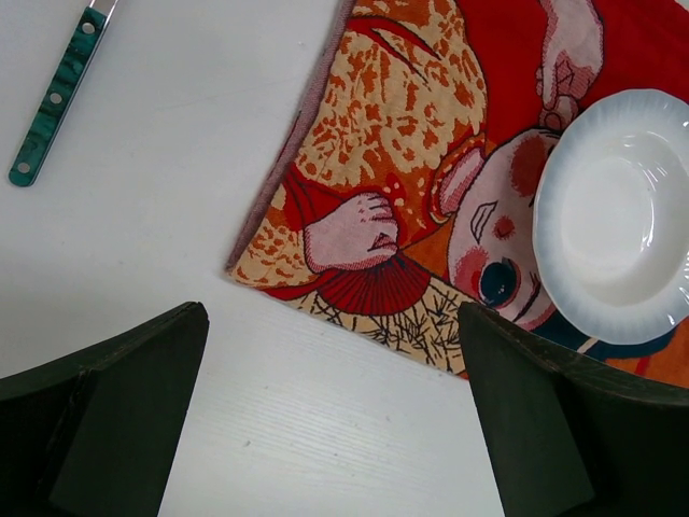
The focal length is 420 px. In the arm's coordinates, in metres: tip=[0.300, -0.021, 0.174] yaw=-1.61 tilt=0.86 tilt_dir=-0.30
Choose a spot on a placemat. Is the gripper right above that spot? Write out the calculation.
Placemat: pixel (389, 220)
Going straight down, the gripper lands at: (277, 273)
Gap right in the image ≈ 0.085 m
Gap up in the image ≈ 0.036 m
Image right, in the arm's axes = (cos(yaw), sin(yaw)) = (cos(-1.61), sin(-1.61)) = (-0.039, -0.999)
Image up, in the arm's axes = (-sin(yaw), cos(yaw)) = (0.999, -0.039)
Move = gap right × image right + gap up × image up = 0.085 × (-0.039, -0.999) + 0.036 × (0.999, -0.039) = (0.033, -0.086) m
Target = tip + move = (0.300, -0.021) + (0.033, -0.086) = (0.333, -0.107) m
Distance to move = √(0.033² + (-0.086)²) = 0.092 m
Lined up (within 0.02 m)? 0.092 ≥ 0.02, so no
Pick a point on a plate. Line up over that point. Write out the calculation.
Plate: pixel (610, 209)
Going straight down, the gripper lands at: (277, 273)
Gap right in the image ≈ 0.293 m
Gap up in the image ≈ 0.048 m
Image right, in the arm's axes = (cos(yaw), sin(yaw)) = (cos(-1.61), sin(-1.61)) = (-0.039, -0.999)
Image up, in the arm's axes = (-sin(yaw), cos(yaw)) = (0.999, -0.039)
Move = gap right × image right + gap up × image up = 0.293 × (-0.039, -0.999) + 0.048 × (0.999, -0.039) = (0.037, -0.295) m
Target = tip + move = (0.300, -0.021) + (0.037, -0.295) = (0.337, -0.316) m
Distance to move = √(0.037² + (-0.295)²) = 0.297 m
Lined up already (within 0.02 m)? 0.297 ≥ 0.02, so no
